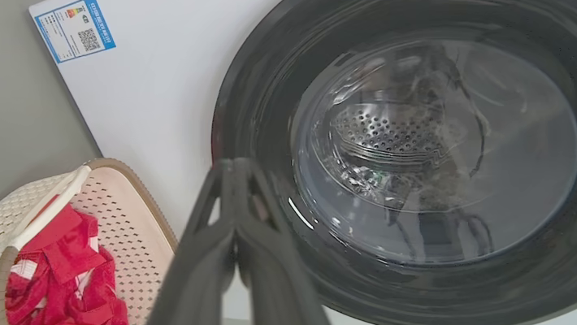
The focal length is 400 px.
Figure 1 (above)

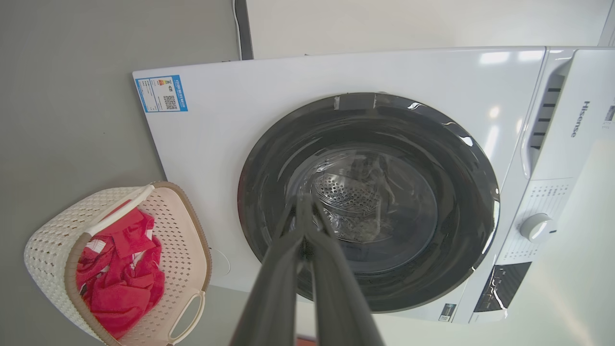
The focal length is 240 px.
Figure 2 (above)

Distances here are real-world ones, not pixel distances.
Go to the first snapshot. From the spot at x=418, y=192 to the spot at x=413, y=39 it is 222 millimeters.
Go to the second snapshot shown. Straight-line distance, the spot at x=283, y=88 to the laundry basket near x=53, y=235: 434 millimeters.
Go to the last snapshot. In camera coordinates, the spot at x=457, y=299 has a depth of 520 millimeters.
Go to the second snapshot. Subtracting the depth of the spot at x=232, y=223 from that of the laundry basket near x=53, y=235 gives -313 millimeters.
